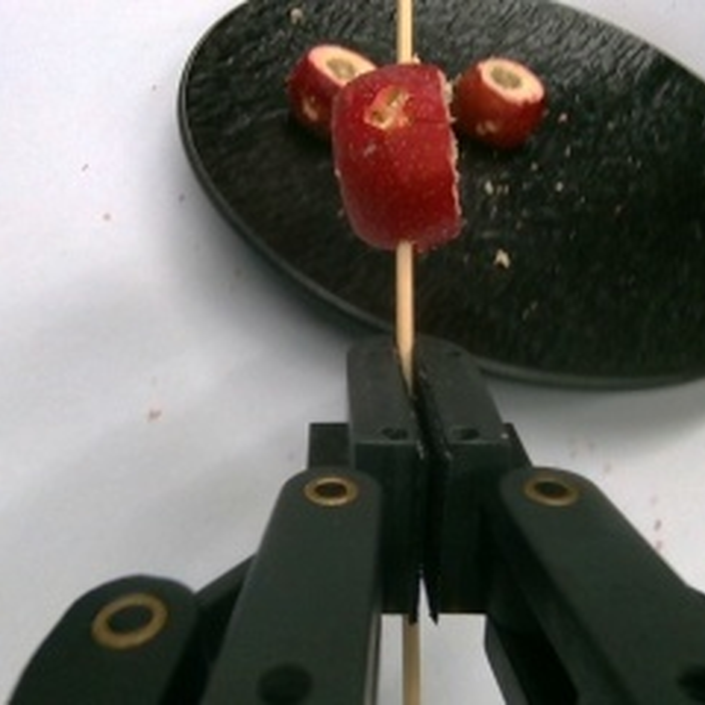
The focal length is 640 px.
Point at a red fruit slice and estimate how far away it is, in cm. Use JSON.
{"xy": [395, 154], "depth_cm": 8.3}
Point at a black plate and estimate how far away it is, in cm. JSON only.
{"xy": [641, 218], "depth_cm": 21.3}
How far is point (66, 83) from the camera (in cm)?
22.3
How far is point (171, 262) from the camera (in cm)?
18.1
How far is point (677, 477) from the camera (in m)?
0.17
